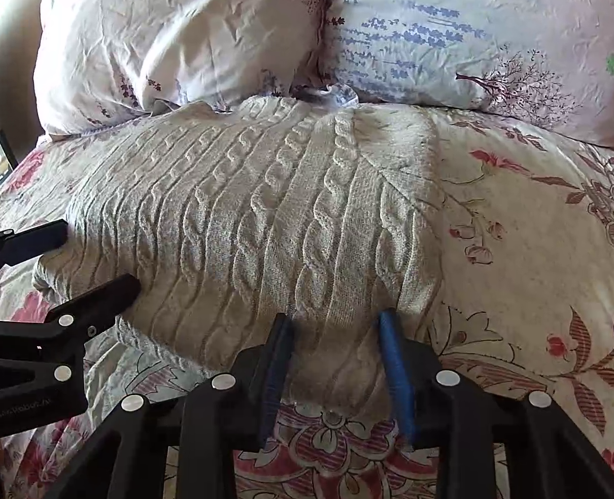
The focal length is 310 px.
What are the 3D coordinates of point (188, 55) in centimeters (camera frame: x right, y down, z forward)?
(-13.0, -20.2, 26.6)

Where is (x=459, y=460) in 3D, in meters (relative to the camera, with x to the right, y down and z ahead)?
(0.029, 0.042, 0.046)

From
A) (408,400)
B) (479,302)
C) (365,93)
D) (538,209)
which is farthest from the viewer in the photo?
(365,93)

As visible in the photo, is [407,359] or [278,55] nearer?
[407,359]

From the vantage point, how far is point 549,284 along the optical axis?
0.455ft

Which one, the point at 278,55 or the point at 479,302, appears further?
the point at 278,55

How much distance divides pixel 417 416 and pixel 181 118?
0.256 m

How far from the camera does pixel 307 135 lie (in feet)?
0.571

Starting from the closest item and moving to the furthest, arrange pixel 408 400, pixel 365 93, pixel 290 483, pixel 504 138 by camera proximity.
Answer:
pixel 408 400 → pixel 290 483 → pixel 504 138 → pixel 365 93

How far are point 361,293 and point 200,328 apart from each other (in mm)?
65

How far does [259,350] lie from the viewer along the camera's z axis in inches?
3.64

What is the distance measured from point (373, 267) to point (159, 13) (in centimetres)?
34.8

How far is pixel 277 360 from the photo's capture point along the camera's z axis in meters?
0.089

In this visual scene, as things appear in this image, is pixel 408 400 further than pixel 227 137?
No

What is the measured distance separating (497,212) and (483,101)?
0.159 m

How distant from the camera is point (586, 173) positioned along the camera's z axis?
0.661 feet

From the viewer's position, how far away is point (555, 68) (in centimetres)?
18.4

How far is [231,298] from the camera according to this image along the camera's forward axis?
4.64 inches

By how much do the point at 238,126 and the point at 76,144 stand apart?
36.7 cm

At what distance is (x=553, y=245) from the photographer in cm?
15.5

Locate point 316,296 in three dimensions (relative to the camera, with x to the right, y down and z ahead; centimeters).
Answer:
(0.3, 1.6, 10.9)

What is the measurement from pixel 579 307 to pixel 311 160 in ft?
0.561

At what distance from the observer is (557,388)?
0.328 feet
